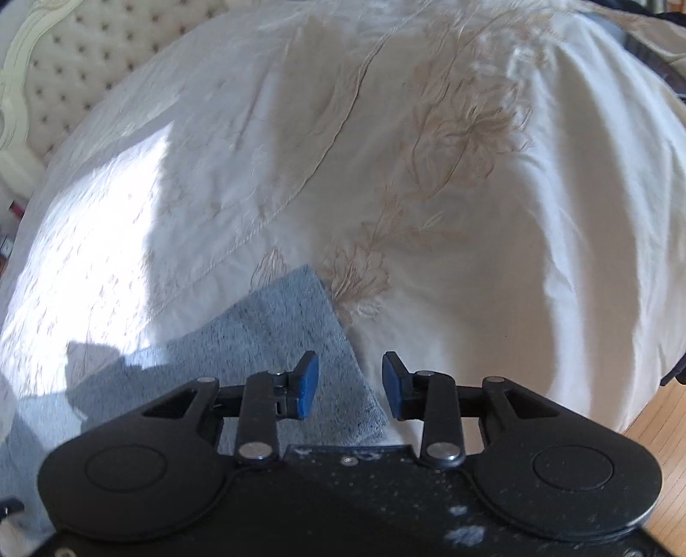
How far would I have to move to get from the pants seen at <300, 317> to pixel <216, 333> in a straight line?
8.8 centimetres.
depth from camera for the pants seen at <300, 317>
24.1 centimetres.
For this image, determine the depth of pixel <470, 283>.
19.4 centimetres.
